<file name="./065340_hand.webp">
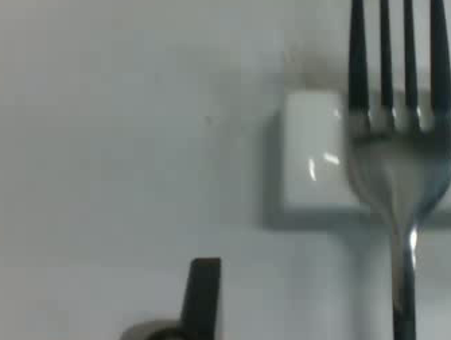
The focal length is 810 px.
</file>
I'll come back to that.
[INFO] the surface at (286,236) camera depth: 221 millimetres
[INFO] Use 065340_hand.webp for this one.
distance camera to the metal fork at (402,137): 205 millimetres
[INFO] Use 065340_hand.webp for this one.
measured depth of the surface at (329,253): 218 millimetres
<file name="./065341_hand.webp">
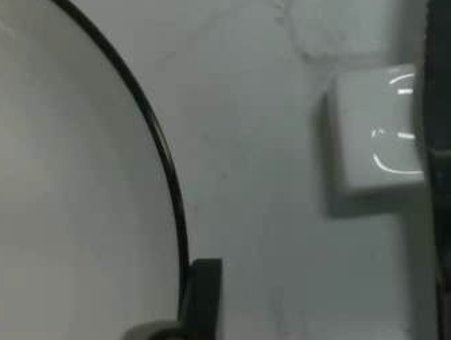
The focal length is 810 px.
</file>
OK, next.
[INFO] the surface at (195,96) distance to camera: 221 millimetres
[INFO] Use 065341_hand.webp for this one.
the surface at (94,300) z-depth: 216 millimetres
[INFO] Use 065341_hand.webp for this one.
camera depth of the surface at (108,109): 220 millimetres
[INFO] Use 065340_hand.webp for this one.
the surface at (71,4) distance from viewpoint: 239 millimetres
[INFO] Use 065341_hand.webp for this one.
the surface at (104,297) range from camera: 215 millimetres
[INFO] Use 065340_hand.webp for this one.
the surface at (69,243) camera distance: 230 millimetres
